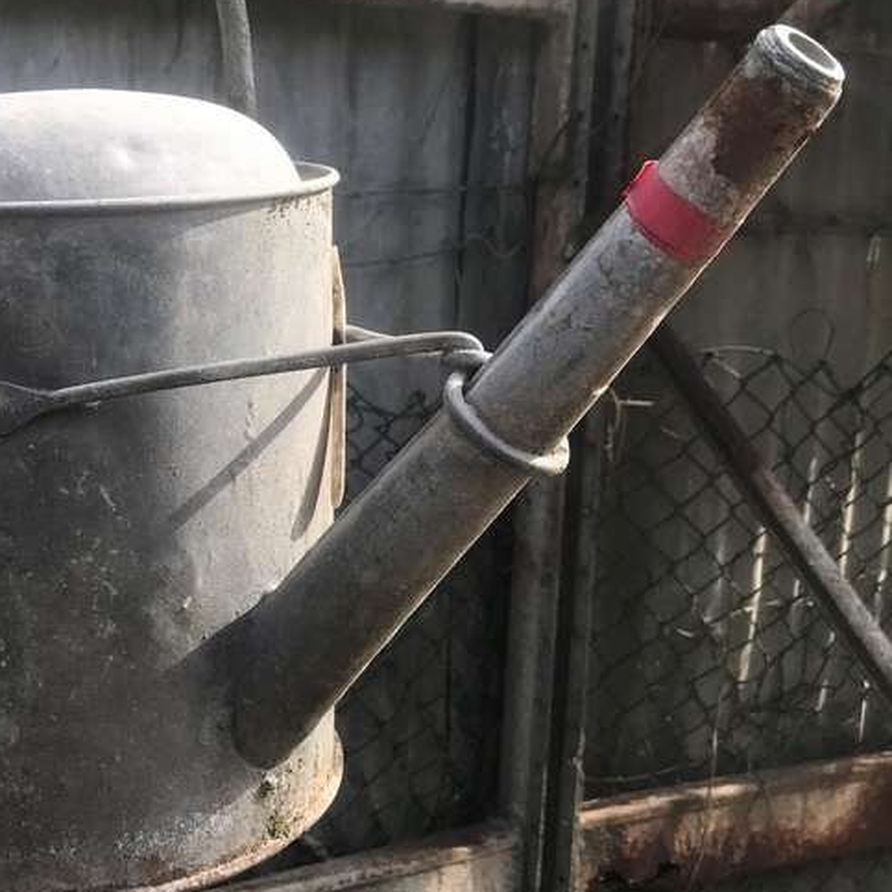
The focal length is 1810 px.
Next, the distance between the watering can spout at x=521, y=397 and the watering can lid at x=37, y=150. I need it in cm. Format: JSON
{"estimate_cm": 20.4}
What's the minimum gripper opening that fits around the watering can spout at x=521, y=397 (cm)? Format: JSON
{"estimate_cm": 4.2}
